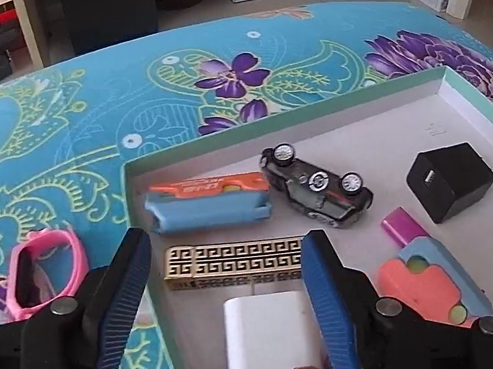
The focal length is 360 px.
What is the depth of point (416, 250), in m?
0.166
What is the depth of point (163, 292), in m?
0.181
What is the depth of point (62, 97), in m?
0.298
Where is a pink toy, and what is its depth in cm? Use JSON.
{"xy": [20, 285], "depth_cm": 17.4}
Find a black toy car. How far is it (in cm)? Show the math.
Pixel: (335, 200)
Edges: (259, 163), (366, 209)
Apparent size = √((366 − 259)² + (209 − 163)²) = 116 px
Actual size ≈ 6.8 cm
Depth = focal length × actual size ÷ apparent size = 360 × 6.8 ÷ 116 = 21.1 cm
